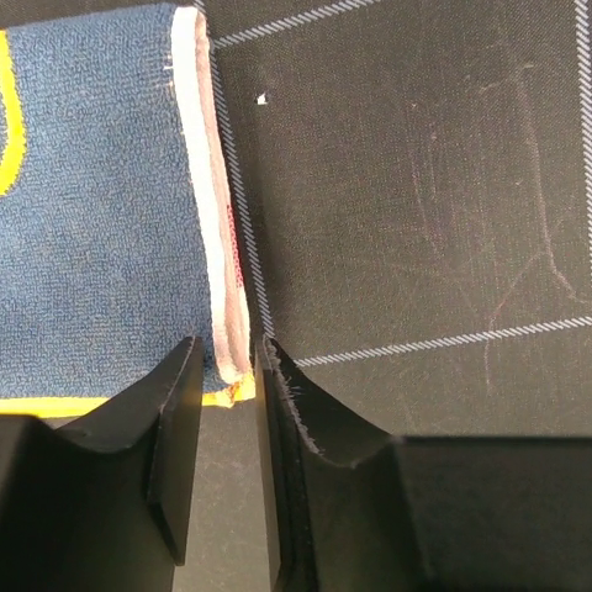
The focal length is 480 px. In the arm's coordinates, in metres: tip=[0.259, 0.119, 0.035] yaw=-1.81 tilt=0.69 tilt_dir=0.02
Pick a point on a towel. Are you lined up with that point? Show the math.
Towel: at (38, 239)
Where the gripper would land if it went straight down: (227, 353)
Error right in the picture: about -0.064 m
Error up in the picture: about 0.034 m
Picture right, in the arm's axes = (cos(yaw), sin(yaw)) = (cos(-1.81), sin(-1.81)) = (-0.237, -0.972)
Picture up, in the arm's axes = (-sin(yaw), cos(yaw)) = (0.972, -0.237)
Move = error right * picture right + error up * picture up = -0.064 * (-0.237, -0.972) + 0.034 * (0.972, -0.237) = (0.048, 0.054) m
Goal = tip + move = (0.259, 0.119) + (0.048, 0.054) = (0.307, 0.173) m
Distance to move = sqrt(0.048^2 + 0.054^2) = 0.072 m
Lined up (within 0.02 m)? 0.072 >= 0.02, so no
